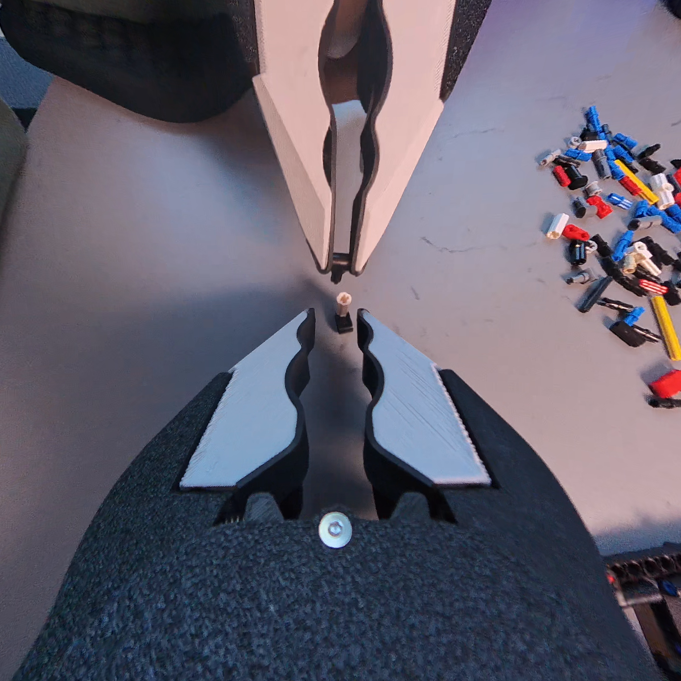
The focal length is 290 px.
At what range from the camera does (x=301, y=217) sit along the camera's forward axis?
0.365ft

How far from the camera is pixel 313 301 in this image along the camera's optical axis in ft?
0.556

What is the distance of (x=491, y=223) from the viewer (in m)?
0.193

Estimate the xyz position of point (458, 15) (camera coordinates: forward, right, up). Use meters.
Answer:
(0.095, 0.038, 0.105)

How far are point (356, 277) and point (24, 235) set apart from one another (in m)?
0.195

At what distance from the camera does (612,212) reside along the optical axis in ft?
0.659

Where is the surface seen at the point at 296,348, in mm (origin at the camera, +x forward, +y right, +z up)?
(105, -16, -3)

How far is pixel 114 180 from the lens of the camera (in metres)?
0.184

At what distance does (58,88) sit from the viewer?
201 millimetres

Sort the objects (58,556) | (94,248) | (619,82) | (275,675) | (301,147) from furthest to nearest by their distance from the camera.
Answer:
(619,82) > (94,248) > (58,556) > (301,147) > (275,675)

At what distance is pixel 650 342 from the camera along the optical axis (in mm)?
174

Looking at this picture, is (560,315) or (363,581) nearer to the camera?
(363,581)

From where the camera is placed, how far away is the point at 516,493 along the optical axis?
0.202ft

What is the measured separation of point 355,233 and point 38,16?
28.0 centimetres

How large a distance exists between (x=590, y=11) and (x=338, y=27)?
0.316 metres

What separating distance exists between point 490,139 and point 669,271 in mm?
147

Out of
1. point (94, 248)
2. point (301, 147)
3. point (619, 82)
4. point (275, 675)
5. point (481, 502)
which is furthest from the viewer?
point (619, 82)

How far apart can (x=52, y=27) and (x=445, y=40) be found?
265 mm

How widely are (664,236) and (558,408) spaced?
15.0 cm

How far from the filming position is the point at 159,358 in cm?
15.5

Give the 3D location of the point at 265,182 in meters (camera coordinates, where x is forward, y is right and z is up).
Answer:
(0.191, -0.049, 0.104)

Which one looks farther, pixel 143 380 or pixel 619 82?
pixel 619 82

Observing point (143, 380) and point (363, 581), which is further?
point (143, 380)
